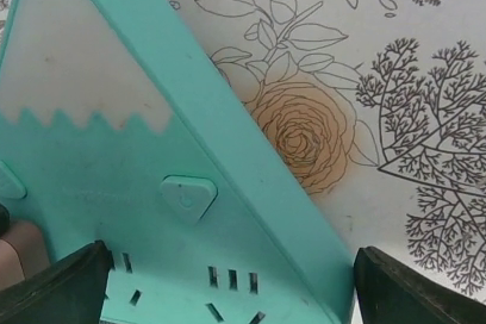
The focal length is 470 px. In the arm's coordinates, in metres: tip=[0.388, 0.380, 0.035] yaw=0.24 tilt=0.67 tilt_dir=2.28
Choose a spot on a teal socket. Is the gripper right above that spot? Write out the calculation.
Teal socket: at (113, 137)
Spot straight below the gripper: (229, 254)
Offset right in the image ≈ -0.024 m
Offset up in the image ≈ 0.040 m
Image right, in the arm's axes = (cos(yaw), sin(yaw)) = (cos(0.24), sin(0.24)) = (0.971, 0.238)
Image up, in the arm's axes = (-sin(yaw), cos(yaw)) = (-0.238, 0.971)
Move = offset right * image right + offset up * image up = -0.024 * (0.971, 0.238) + 0.040 * (-0.238, 0.971) = (-0.033, 0.033) m
Target = tip + move = (0.388, 0.380) + (-0.033, 0.033) = (0.355, 0.413) m
Distance to move = sqrt((-0.033)^2 + 0.033^2) = 0.047 m
Lined up (within 0.02 m)? 0.047 >= 0.02, so no
